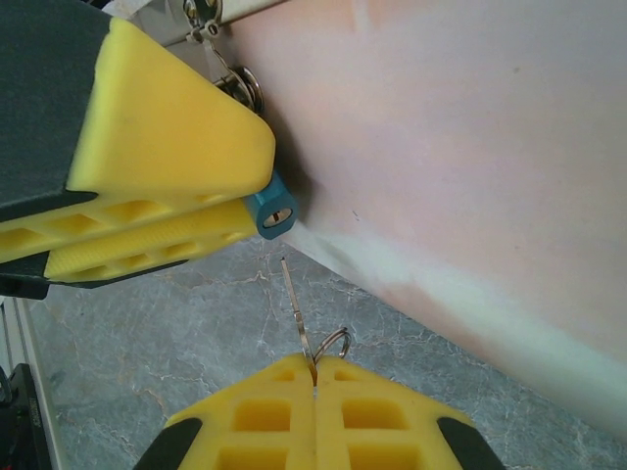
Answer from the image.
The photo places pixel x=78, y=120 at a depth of 7 cm.
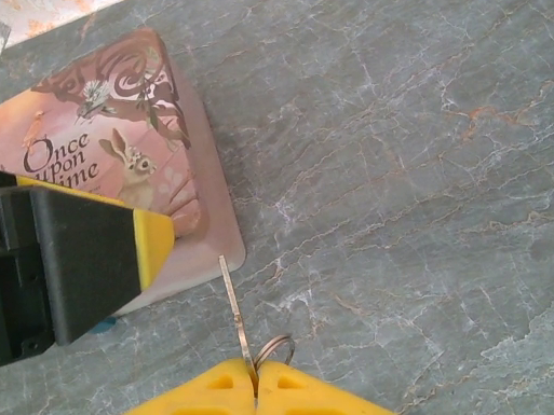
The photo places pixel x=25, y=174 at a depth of 29 cm.
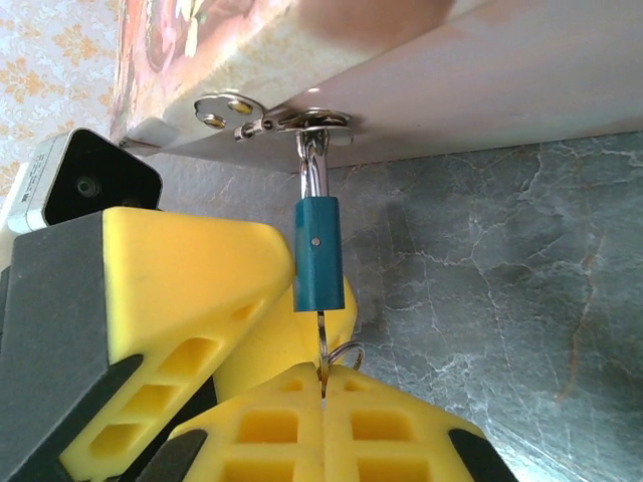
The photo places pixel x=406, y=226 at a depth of 14 cm.
